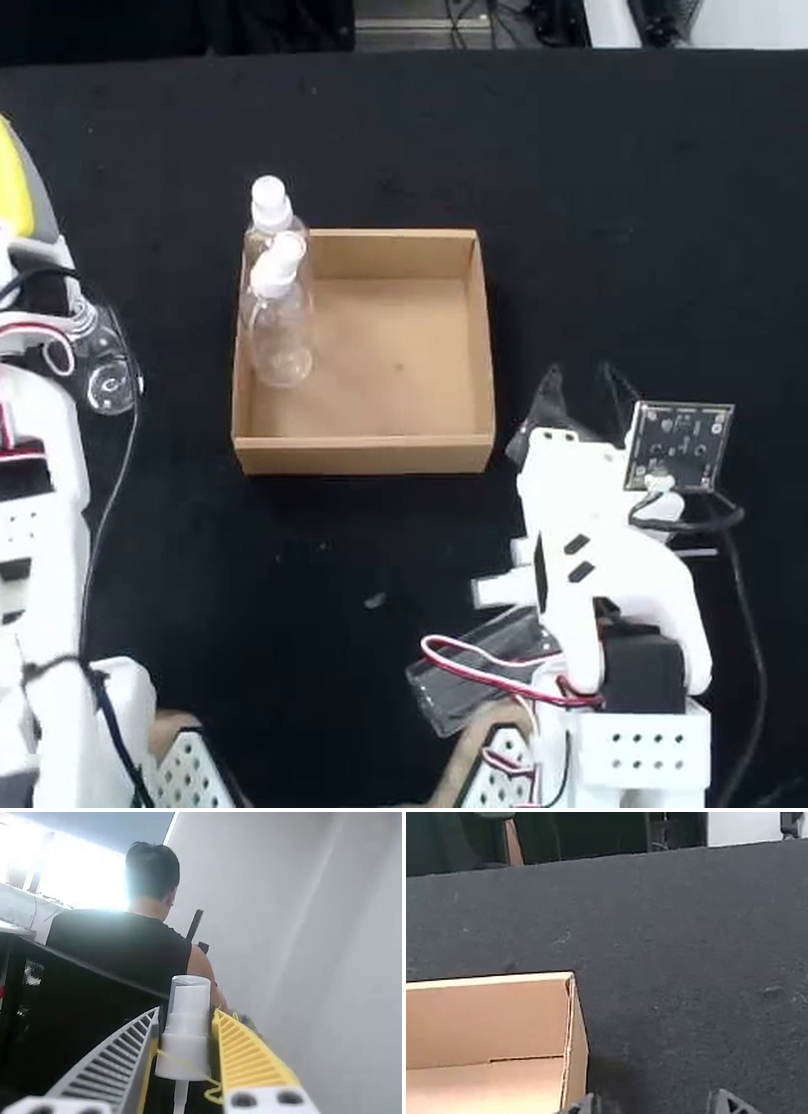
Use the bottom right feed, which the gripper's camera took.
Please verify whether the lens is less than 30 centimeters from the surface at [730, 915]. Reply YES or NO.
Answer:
NO.
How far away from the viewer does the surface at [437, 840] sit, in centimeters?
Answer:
76.3 centimeters.
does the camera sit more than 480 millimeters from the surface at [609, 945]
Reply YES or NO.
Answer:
NO.
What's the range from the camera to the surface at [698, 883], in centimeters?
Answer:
41.1 centimeters.
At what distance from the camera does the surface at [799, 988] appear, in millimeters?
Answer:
312 millimeters.
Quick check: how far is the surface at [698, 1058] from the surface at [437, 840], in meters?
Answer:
0.580 meters.
